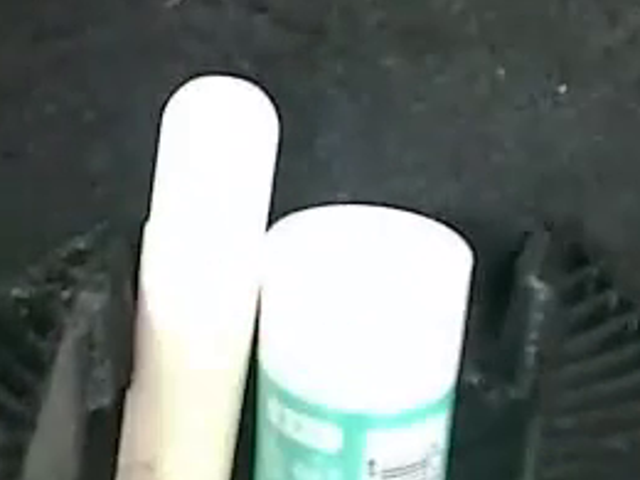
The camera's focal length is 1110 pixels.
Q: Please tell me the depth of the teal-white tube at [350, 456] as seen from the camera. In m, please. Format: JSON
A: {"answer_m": 0.118}
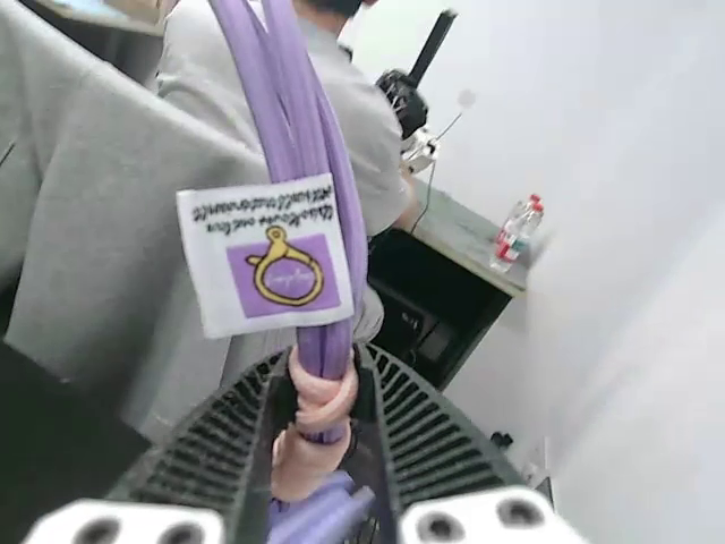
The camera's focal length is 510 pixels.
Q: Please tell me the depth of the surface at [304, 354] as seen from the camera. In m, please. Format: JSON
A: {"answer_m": 0.120}
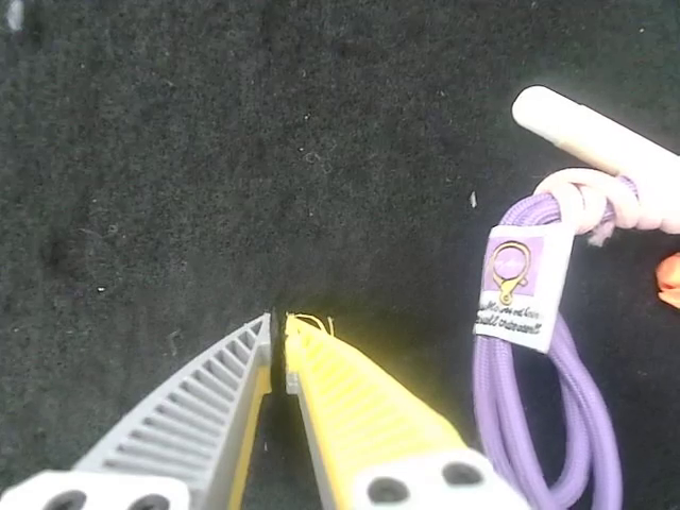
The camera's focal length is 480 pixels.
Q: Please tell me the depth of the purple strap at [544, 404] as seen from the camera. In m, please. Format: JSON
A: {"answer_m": 0.153}
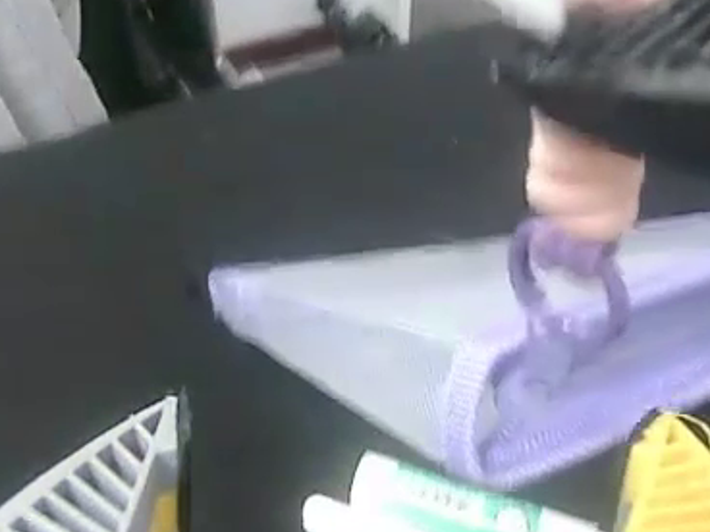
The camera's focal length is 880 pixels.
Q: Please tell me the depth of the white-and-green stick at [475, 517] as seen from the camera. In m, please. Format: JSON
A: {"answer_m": 0.302}
